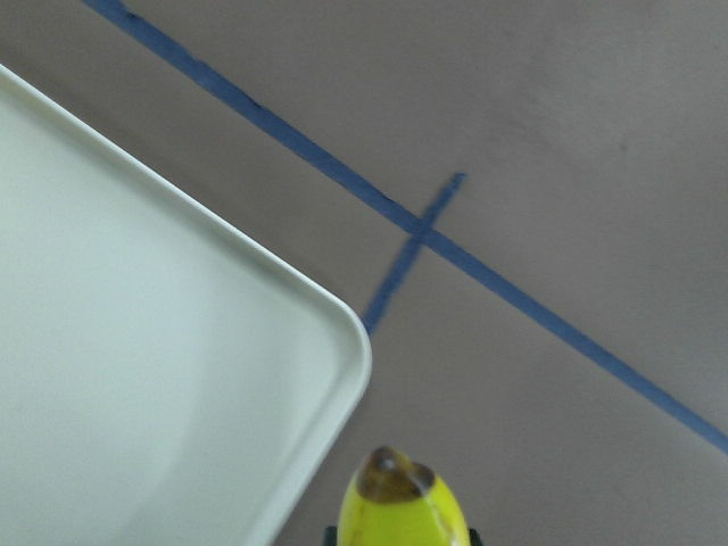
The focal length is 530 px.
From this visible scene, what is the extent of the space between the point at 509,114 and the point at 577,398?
6.29 inches

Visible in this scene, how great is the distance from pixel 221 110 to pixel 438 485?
0.196 m

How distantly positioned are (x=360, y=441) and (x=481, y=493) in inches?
2.94

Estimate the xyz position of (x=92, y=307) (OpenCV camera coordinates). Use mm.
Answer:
(-121, 14, 236)

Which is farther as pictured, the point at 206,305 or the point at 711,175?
the point at 711,175

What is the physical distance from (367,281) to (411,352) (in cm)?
4.3

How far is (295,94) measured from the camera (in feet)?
0.833

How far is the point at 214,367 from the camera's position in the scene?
24.9 cm

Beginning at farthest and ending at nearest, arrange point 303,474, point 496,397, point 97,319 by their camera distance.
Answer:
1. point 496,397
2. point 303,474
3. point 97,319

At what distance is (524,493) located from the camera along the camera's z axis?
289mm

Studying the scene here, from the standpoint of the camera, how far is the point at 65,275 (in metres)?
0.233

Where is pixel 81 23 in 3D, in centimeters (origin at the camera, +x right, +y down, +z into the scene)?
(-12.5, -11.2, 23.3)

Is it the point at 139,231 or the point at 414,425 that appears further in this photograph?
the point at 414,425

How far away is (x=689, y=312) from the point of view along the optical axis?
0.308 m

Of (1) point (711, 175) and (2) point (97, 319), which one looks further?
(1) point (711, 175)

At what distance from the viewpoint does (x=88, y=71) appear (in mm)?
234

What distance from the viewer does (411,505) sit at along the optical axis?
0.385 ft

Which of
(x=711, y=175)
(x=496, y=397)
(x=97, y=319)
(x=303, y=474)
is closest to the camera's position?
(x=97, y=319)

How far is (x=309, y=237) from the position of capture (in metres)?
0.257

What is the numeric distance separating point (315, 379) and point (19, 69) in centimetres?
19.0

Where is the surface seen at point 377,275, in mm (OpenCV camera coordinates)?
(6, 0, 265)

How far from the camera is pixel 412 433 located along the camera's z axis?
272mm

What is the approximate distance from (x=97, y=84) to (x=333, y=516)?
0.232 metres
